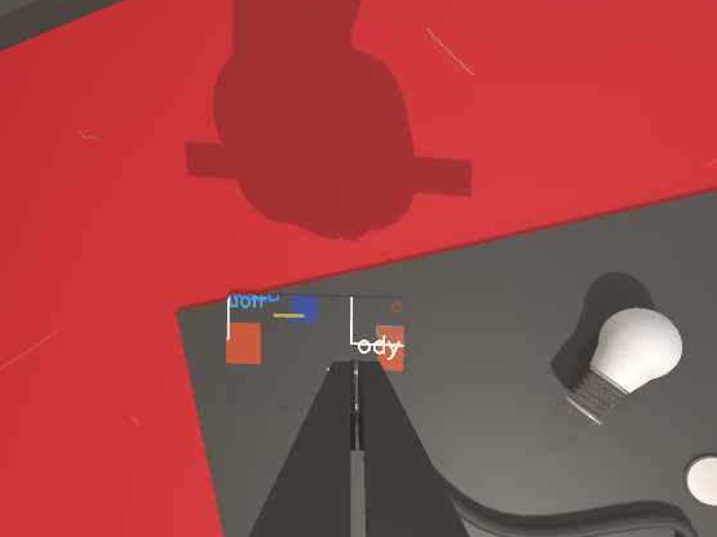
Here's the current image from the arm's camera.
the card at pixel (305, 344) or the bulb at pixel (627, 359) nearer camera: bulb
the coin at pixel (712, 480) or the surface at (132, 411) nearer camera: coin at pixel (712, 480)
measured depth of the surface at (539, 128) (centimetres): 20.8
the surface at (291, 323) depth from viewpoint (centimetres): 22.0
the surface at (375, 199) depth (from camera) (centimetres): 21.8
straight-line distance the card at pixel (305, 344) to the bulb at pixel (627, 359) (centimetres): 13.4
